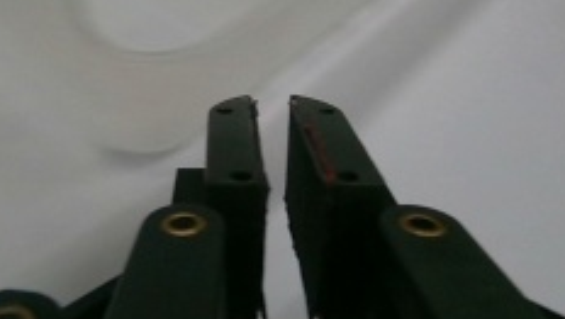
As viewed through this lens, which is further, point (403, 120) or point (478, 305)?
point (403, 120)

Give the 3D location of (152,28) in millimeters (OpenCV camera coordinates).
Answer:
(-48, -49, 189)

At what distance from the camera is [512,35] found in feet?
0.754

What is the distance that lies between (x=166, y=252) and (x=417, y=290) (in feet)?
0.098

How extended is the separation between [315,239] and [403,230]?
16 millimetres

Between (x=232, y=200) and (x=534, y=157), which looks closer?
(x=232, y=200)

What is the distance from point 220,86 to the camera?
0.165m

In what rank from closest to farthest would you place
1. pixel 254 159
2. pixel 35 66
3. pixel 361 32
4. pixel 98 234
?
pixel 254 159
pixel 98 234
pixel 35 66
pixel 361 32

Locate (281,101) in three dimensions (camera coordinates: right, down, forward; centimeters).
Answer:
(-0.1, -2.0, 18.3)

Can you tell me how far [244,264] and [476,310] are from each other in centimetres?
3.3

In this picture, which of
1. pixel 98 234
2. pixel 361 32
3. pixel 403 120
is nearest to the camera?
pixel 98 234

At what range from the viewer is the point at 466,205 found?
0.173 meters

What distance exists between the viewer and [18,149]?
15.0 centimetres

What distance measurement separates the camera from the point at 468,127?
0.193m

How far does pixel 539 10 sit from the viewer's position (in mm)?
245

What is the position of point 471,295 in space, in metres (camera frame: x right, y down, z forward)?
(0.021, 0.015, 0.063)

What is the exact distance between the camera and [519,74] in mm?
216

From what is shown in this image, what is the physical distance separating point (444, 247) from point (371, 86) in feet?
0.429

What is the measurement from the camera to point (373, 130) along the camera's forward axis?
0.602ft

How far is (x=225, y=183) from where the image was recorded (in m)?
0.078

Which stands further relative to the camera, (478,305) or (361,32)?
(361,32)

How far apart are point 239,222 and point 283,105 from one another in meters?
0.105

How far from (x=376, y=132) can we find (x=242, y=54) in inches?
2.09
